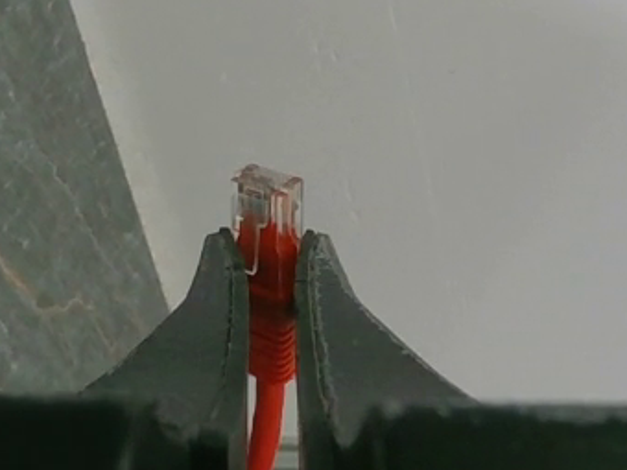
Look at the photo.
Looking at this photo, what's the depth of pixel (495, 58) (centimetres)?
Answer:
~54.5 cm
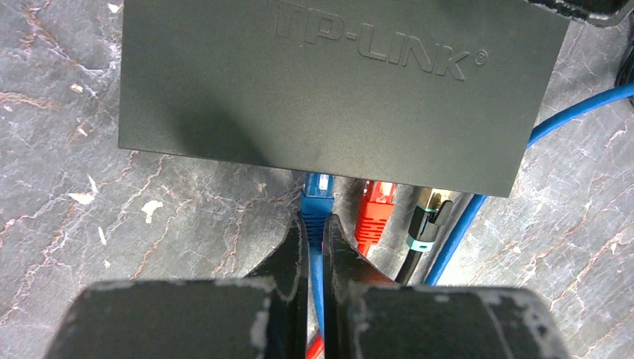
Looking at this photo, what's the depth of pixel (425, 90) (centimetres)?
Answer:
~12.2 cm
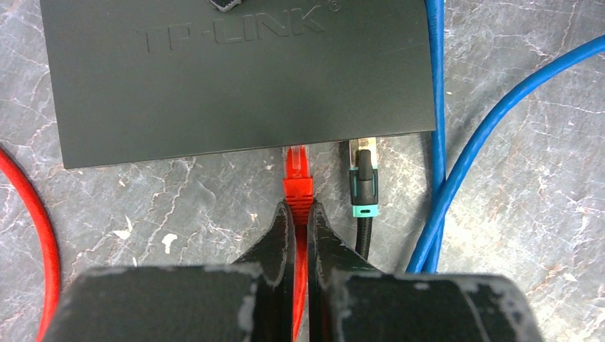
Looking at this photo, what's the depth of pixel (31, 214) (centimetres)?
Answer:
~15.8 cm
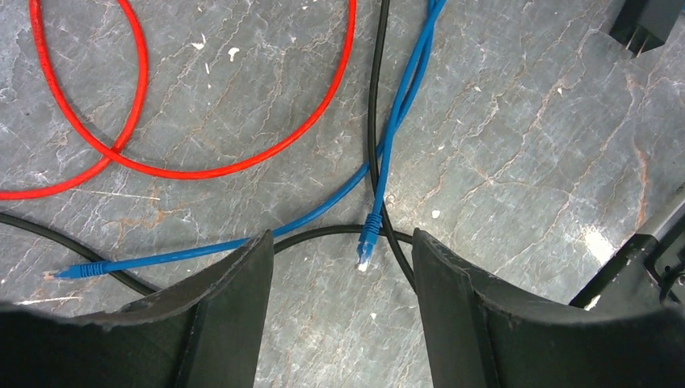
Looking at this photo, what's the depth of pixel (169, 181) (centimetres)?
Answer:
~25.7 cm
